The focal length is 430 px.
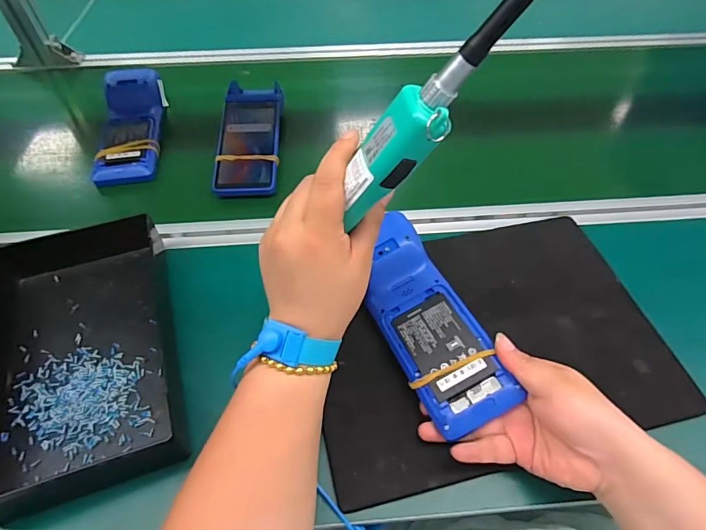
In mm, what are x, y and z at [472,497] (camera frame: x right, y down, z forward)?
(105, 202, 372)

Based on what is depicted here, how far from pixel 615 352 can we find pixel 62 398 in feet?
1.742

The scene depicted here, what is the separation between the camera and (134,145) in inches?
23.75

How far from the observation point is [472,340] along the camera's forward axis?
37.9 cm

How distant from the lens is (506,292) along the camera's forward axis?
46.4 centimetres

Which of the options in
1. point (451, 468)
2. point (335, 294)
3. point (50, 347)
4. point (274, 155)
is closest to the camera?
point (335, 294)

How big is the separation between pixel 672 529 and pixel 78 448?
0.456 m

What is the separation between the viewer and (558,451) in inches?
12.91

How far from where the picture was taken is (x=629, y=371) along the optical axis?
0.415 m

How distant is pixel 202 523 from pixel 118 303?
26.6 centimetres

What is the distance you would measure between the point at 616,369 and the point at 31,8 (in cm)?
100.0

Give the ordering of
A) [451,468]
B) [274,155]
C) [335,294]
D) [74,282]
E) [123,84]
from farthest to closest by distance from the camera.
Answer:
[123,84] > [274,155] > [74,282] > [451,468] > [335,294]

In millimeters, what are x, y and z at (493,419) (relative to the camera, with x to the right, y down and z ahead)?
(118, 129, 357)

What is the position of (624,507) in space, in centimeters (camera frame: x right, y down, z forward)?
(19.3, 17.2, 30.4)

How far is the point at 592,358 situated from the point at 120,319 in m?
0.481

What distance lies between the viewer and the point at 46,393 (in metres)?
0.392

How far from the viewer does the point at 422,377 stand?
371 mm

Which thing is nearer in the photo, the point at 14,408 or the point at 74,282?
the point at 14,408

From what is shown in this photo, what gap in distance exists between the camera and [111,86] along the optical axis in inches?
25.44

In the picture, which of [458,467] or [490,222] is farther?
[490,222]

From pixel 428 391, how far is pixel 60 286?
15.94 inches

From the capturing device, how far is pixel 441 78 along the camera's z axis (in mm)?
227
